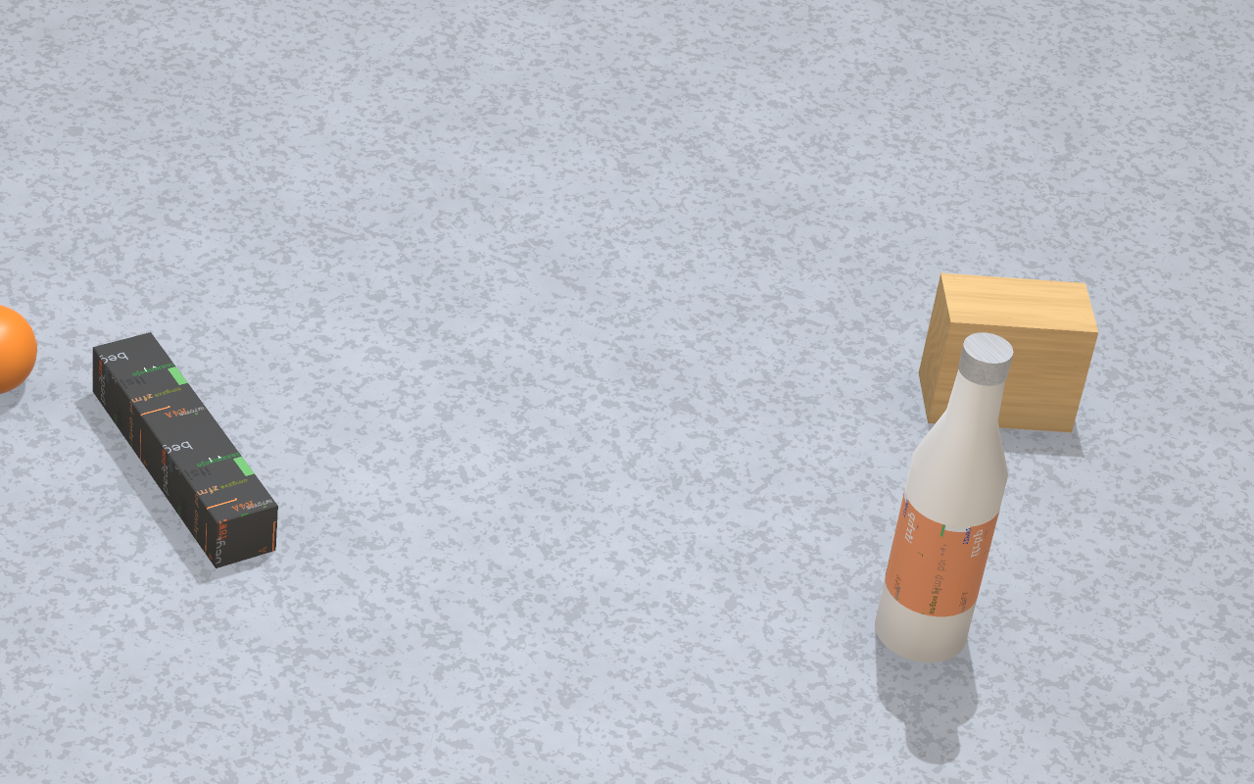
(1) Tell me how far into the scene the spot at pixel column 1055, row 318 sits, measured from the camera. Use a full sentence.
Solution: The estimated depth of the spot at pixel column 1055, row 318 from the camera is 2.03m.
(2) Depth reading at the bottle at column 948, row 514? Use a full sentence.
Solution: Judging by eye, the bottle at column 948, row 514 is 1.79m from the camera.
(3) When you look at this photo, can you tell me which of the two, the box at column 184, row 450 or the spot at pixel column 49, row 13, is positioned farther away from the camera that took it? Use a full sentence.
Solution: Comparing how far the box at column 184, row 450 and the spot at pixel column 49, row 13 are from the camera, the farther is the spot at pixel column 49, row 13.
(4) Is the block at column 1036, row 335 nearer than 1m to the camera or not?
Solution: No.
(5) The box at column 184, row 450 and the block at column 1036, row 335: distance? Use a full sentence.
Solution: The estimated distance from the block at column 1036, row 335 to the box at column 184, row 450 is 0.59m.
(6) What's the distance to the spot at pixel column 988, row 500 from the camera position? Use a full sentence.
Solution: Relative to the camera, the spot at pixel column 988, row 500 sits at a depth of 1.79m.
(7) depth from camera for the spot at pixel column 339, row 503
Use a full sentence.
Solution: The distance from the camera to the spot at pixel column 339, row 503 comes out to 1.93m.
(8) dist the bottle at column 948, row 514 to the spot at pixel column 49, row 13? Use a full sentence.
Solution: As the crow flies, the bottle at column 948, row 514 to the spot at pixel column 49, row 13 is 0.94m.
